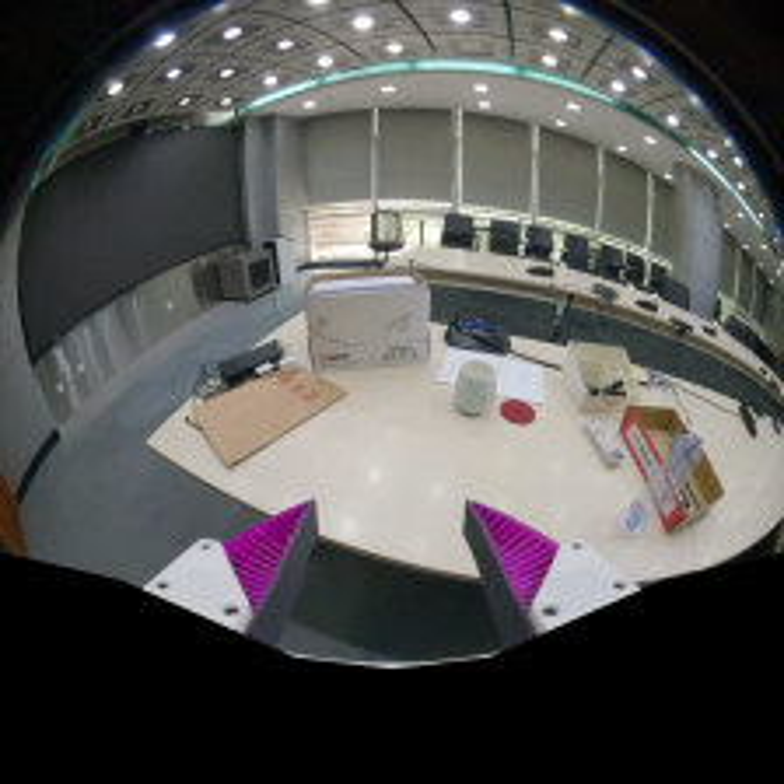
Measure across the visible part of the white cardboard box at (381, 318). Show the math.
Actual size ≈ 30.2 cm
Edge pixels: (310, 324), (428, 315)
Apparent size = √((428 - 310)² + (324 - 315)²) = 118 px
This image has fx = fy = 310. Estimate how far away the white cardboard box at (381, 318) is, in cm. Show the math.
Depth = focal length · actual size / apparent size = 310 · 30.2 / 118 = 79.3 cm
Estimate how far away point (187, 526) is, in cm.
114.2
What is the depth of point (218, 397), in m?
0.718
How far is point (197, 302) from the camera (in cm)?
334.9
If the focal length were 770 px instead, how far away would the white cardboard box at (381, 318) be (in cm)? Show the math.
Depth = focal length · actual size / apparent size = 770 · 30.2 / 118 = 197.1 cm
